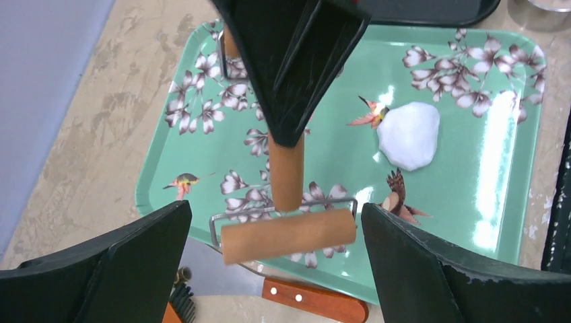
[INFO] closest to lens, the green flowered tray at x=337, y=151 or the wooden roller at x=288, y=234: the wooden roller
[INFO] 3D dist the wooden roller at x=288, y=234 to the green flowered tray at x=337, y=151: 15.6 centimeters
[INFO] depth to the dough at x=409, y=133: 30.0 centimeters
[INFO] the wooden-handled scraper at x=313, y=299 distance from lens: 30.1 centimeters
[INFO] foreground pick, pixel x=376, y=309 vs pixel x=200, y=305: pixel x=376, y=309
